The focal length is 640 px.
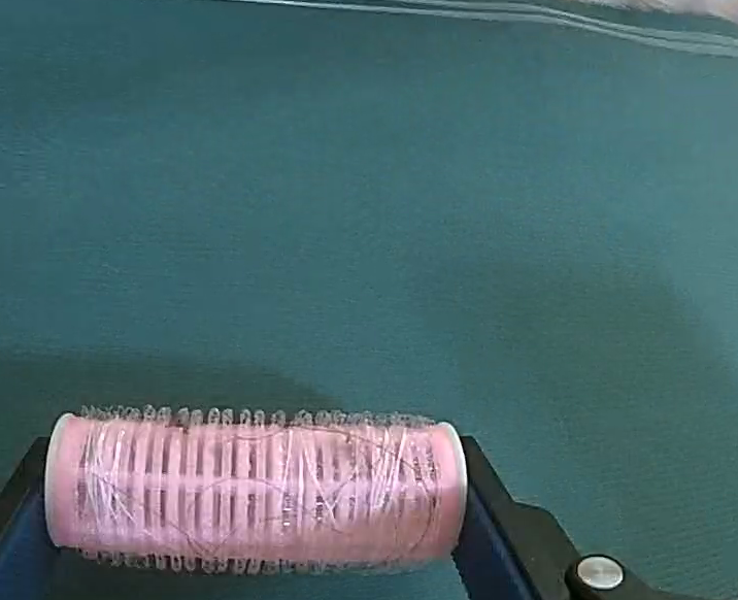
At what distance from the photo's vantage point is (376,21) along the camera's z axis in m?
0.233

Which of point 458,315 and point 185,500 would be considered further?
point 458,315

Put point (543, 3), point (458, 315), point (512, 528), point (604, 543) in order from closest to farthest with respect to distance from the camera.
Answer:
point (512, 528), point (604, 543), point (458, 315), point (543, 3)

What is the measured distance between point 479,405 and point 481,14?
7.76 inches

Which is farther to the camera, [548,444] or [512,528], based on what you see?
[548,444]

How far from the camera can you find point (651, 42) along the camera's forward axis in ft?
0.970

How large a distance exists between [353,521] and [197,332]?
2.10 inches

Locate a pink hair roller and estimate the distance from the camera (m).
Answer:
(256, 503), 0.095 m

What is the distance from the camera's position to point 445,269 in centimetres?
15.5

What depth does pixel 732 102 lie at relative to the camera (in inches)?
10.91

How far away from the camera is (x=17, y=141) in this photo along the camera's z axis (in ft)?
0.492

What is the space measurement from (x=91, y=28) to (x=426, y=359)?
16.2 centimetres

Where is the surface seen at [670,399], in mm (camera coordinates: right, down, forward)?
(77, 25, 147)

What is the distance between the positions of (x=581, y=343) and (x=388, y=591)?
0.078 metres

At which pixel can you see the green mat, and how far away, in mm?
[142, 194], 148 mm

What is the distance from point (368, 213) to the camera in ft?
0.530

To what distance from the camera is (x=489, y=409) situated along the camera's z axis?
13.3 cm

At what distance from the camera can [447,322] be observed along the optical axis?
145 millimetres

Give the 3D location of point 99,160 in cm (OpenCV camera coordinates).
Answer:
(-7.0, -3.7, 15.3)
